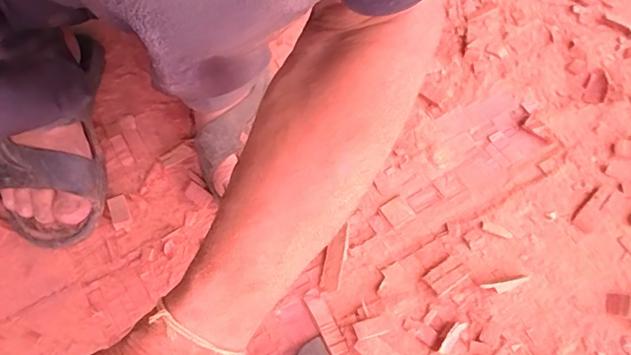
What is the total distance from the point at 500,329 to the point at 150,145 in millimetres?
379

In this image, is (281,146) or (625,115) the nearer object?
(281,146)

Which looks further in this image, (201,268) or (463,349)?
(463,349)

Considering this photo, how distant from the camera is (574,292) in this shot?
17.30 inches

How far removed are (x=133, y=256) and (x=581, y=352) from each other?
40.7 centimetres

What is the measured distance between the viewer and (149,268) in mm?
435

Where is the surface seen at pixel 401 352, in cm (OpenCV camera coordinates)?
(7.1, 14.9, 41.0)

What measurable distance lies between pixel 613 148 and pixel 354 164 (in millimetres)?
375

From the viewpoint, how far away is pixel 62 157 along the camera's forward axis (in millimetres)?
421

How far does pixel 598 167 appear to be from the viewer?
1.595 feet

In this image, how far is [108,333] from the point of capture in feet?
1.358

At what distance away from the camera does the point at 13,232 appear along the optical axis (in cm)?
44.1

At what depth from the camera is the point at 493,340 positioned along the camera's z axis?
416 millimetres

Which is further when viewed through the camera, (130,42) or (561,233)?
(130,42)

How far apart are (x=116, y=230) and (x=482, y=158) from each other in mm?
380

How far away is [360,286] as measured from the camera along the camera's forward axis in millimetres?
438

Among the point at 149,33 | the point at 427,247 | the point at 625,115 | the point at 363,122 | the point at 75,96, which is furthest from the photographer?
the point at 625,115

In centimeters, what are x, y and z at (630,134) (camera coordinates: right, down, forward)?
(31.1, -4.4, 49.7)

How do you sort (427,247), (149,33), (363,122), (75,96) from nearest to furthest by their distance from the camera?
(149,33)
(363,122)
(75,96)
(427,247)

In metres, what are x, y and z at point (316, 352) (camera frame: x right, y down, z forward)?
(-0.001, 0.149, 0.402)

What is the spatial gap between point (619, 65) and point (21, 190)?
635 millimetres

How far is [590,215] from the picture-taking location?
0.466 metres

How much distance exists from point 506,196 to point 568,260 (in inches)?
2.99
